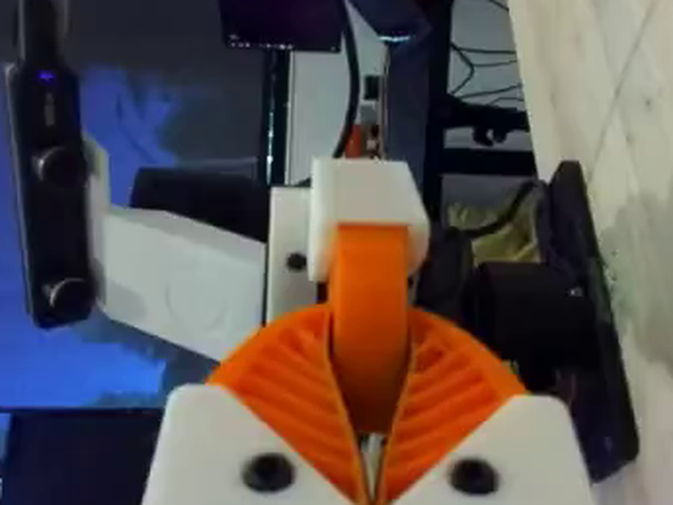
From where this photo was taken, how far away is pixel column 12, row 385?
~96.2 inches.
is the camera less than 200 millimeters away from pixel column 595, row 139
No.
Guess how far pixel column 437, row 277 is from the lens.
~13.3 inches.
